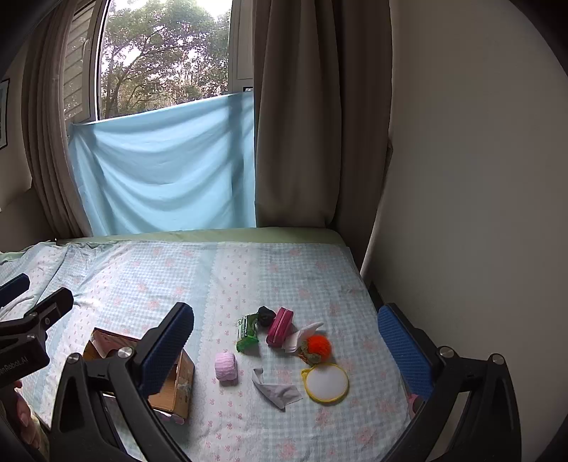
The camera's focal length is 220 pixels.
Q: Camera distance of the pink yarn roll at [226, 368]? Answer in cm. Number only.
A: 45.7
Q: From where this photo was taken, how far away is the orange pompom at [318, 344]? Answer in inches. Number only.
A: 19.6
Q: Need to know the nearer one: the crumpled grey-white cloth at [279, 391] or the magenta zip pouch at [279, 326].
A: crumpled grey-white cloth
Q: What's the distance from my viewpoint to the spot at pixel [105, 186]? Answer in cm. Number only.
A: 99.7
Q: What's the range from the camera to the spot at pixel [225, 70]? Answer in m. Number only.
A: 0.790
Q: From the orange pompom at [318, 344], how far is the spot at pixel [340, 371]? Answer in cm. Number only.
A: 9.7
